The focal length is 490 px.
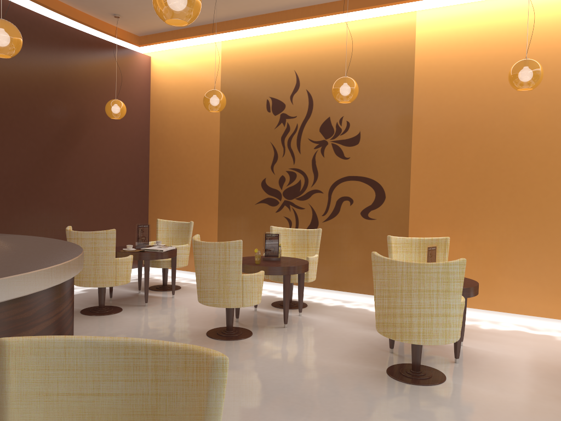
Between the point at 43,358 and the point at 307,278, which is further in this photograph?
the point at 307,278

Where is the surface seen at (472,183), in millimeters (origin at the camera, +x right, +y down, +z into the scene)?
(2378, -336, 6015)

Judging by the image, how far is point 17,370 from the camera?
1.48m

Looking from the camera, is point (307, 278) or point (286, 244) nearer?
point (307, 278)

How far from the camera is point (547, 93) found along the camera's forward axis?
18.4 ft

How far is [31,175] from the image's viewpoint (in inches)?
257

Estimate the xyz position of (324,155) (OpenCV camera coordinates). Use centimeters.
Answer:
(63, -79, 697)

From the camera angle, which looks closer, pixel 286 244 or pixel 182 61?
pixel 286 244

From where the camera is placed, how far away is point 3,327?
6.81ft

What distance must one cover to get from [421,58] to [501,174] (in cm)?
180

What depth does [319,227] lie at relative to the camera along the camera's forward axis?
703cm

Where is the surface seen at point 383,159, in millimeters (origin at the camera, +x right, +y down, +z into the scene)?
(1393, -684, 6553)

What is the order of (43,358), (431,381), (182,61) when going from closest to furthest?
(43,358) < (431,381) < (182,61)

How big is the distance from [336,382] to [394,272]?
3.22 ft

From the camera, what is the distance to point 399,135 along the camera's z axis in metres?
6.44

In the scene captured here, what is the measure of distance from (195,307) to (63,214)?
2546 millimetres

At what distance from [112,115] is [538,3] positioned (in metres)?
5.71

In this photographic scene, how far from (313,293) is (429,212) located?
2.09m

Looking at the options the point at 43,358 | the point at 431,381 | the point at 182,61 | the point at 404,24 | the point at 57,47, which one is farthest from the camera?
the point at 182,61

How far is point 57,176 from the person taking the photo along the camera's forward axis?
22.7ft

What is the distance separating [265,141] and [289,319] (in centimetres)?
295

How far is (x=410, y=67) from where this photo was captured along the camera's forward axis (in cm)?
636

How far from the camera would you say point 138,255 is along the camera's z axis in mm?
6068
